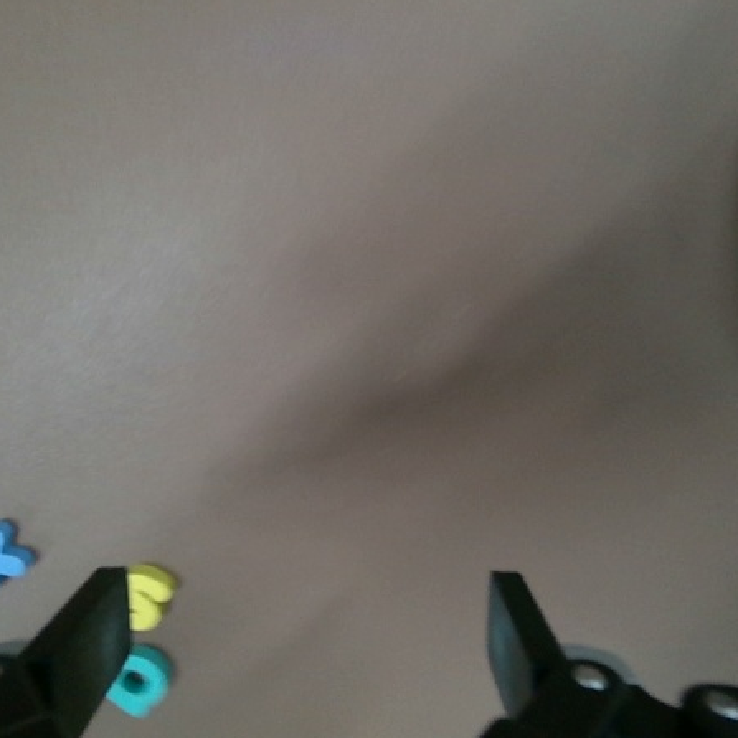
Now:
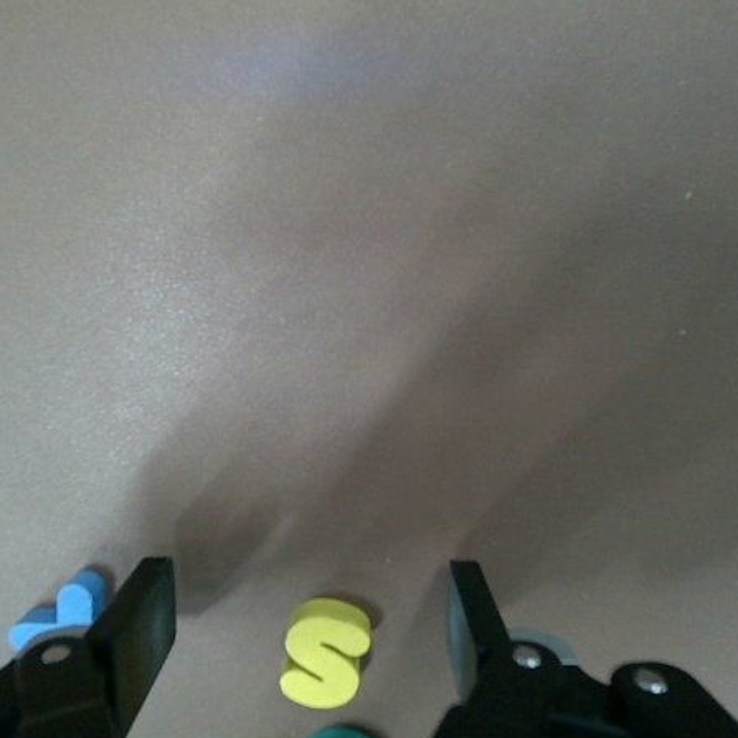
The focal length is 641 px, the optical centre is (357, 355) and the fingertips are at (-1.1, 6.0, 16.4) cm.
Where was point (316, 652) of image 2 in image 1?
[135, 596]
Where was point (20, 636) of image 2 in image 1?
out of view
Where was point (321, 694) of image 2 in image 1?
[136, 622]
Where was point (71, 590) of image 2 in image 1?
out of view
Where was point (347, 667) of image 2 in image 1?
[152, 608]
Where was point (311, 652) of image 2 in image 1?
[132, 596]
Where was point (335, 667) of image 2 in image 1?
[145, 606]
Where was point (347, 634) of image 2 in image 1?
[156, 588]
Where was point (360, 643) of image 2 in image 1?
[165, 594]
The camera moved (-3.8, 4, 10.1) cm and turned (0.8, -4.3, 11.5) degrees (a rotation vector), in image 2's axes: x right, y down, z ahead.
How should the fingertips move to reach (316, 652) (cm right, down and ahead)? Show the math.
Match in image 1: (135, 596)
Lens distortion: small
With the camera's turn undone = (135, 596) rotated by (-0.8, 4.3, -11.5) degrees = (238, 636)
Disparity in x = 238 - 316 = -78 px
Pixels from centre = 238 - 357 = -119 px
Depth = (focal length * move right - pixels from centre * move ahead) / disparity = (641 * (-3.8) - (-119) * 10.1) / (-78) = (-2435.8 - (-1201.9)) / (-78) = -1233.9 / (-78) = 15.8 cm
Right of the camera = (x - centre x) * depth / focal length = (316 - 357) * 15.8 / 641 = -1.0 cm
Down from the camera = (y - centre y) * depth / focal length = (652 - 355) * 15.8 / 641 = 7.3 cm
From the fingertips = (right, down, depth) - fingertips = (-1.0, 7.3, 15.8) - (-1.1, 6.0, 16.4) = (0.1, 1.3, -0.6) cm
Between the fingers? maybe
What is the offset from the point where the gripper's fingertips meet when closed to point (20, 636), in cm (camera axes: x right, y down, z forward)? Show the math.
Match in image 1: out of view, so can't triangulate
Depth by eye ~ 15.3 cm
Right of the camera = (x - centre x) * depth / focal length = (20 - 357) * 15.3 / 641 = -8.0 cm
Down from the camera = (y - centre y) * depth / focal length = (636 - 355) * 15.3 / 641 = 6.7 cm
From the fingertips = (right, down, depth) - fingertips = (-8.0, 6.7, 15.3) - (-1.1, 6.0, 16.4) = (-6.9, 0.7, -1.1) cm
Between the fingers? no
